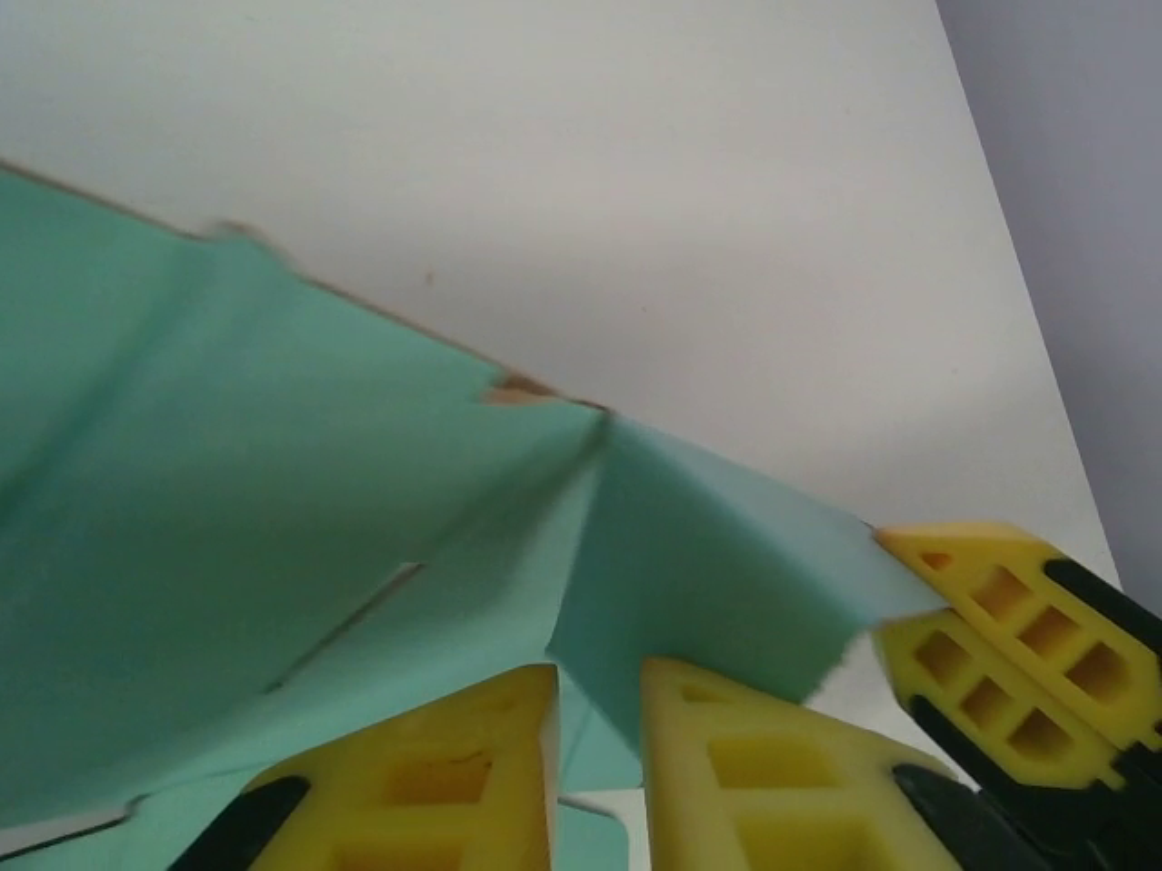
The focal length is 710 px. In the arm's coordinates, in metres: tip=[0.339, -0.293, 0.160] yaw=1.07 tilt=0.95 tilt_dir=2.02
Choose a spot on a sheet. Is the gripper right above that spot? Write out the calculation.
Sheet: pixel (273, 543)
Going straight down, the gripper lands at: (263, 658)
Gap right in the picture: about -0.001 m
Gap up in the picture: about 0.033 m
Picture right, in the arm's axes = (cos(yaw), sin(yaw)) = (cos(1.07), sin(1.07)) = (0.480, 0.877)
Picture up, in the arm's axes = (-sin(yaw), cos(yaw)) = (-0.877, 0.480)
Move = gap right * picture right + gap up * picture up = -0.001 * (0.480, 0.877) + 0.033 * (-0.877, 0.480) = (-0.029, 0.015) m
New position = tip + move = (0.339, -0.293) + (-0.029, 0.015) = (0.310, -0.278) m
Length of the move = sqrt((-0.029)^2 + 0.015^2) = 0.033 m
Lined up (within 0.02 m)? 0.033 >= 0.02, so no
